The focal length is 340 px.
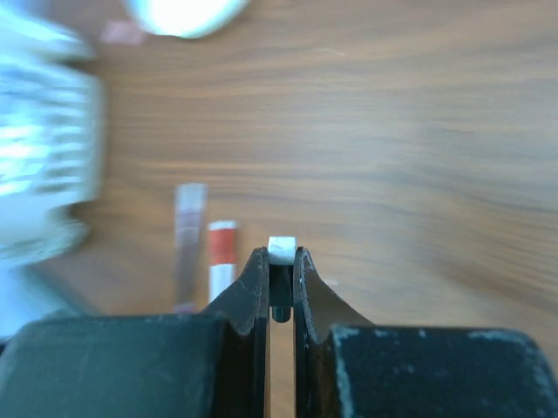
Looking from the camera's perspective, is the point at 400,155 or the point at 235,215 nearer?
the point at 400,155

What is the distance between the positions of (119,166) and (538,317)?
0.470 m

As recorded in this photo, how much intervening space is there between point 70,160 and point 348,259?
0.389 meters

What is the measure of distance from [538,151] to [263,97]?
210 millimetres

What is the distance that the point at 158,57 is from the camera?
0.402m

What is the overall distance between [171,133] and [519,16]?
329mm

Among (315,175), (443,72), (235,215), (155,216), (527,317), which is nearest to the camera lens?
(527,317)

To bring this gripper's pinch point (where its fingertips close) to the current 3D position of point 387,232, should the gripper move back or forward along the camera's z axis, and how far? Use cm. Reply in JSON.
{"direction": "forward", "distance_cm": 9.0}

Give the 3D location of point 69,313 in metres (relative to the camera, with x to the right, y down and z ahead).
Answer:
(-0.366, 0.167, 0.572)

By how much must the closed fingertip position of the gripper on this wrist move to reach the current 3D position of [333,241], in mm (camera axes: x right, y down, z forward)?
(38, 3, 117)

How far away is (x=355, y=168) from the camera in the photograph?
0.254 meters

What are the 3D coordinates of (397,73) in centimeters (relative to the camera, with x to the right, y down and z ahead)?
(7.6, -9.6, 23.3)

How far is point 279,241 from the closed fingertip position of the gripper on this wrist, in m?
0.013

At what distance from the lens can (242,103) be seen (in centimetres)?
32.1

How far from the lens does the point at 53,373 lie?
1.20 inches

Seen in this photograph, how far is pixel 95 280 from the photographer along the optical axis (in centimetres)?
51.4

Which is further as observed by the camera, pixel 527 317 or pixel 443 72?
pixel 443 72

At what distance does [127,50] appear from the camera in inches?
17.43

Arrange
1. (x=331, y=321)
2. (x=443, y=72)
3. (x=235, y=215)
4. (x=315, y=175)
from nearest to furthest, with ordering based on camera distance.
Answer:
(x=331, y=321), (x=443, y=72), (x=315, y=175), (x=235, y=215)

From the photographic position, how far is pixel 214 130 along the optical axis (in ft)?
1.130

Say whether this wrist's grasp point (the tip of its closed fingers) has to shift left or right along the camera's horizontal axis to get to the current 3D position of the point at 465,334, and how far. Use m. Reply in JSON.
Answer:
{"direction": "right", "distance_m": 0.019}

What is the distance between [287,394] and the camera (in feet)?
0.972

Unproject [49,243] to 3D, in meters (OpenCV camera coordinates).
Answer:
(-0.339, 0.041, 0.485)

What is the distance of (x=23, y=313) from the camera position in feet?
2.324

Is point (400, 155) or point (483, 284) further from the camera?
point (400, 155)

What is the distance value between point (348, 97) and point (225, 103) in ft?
0.439

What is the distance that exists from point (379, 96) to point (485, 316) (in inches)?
6.26
